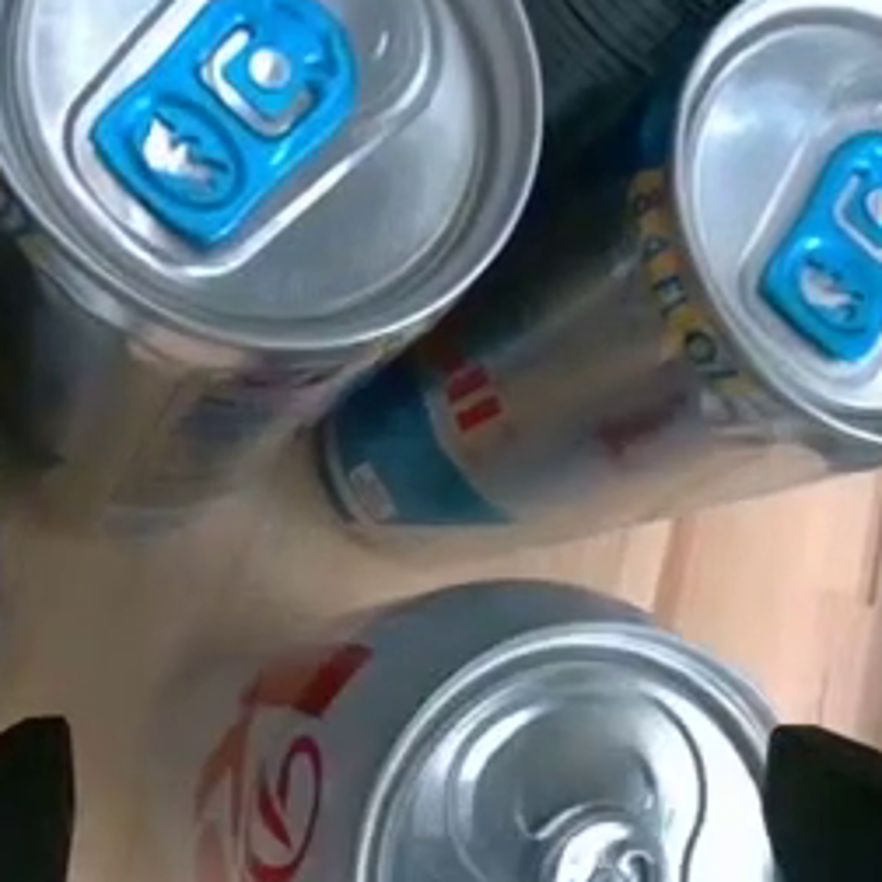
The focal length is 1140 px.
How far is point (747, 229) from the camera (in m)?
0.115
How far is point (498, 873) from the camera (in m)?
0.111
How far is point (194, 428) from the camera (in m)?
0.127
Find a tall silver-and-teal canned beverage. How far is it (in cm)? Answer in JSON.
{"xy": [775, 306], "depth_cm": 11.5}
